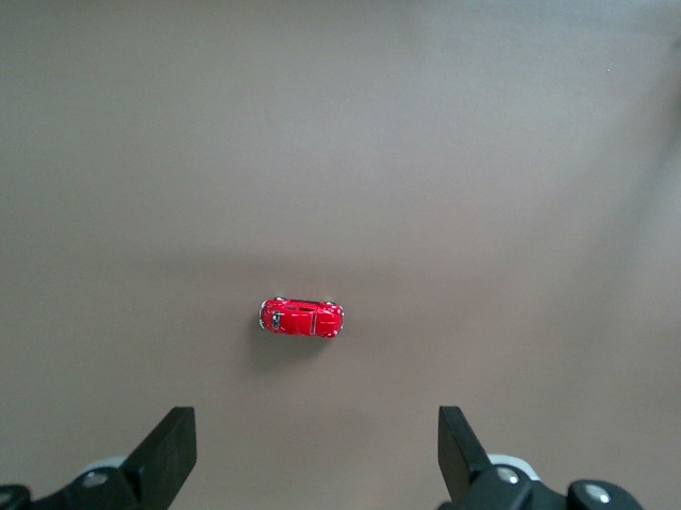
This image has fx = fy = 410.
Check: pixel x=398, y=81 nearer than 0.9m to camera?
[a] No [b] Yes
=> [b]
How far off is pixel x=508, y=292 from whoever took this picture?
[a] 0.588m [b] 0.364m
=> [a]
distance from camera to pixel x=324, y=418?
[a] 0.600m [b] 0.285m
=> [a]
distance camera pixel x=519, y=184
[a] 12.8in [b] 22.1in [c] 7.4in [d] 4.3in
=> [b]
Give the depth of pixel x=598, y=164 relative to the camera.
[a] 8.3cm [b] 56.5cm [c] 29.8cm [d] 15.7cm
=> [b]
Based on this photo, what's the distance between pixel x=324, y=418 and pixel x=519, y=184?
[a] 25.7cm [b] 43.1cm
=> [b]
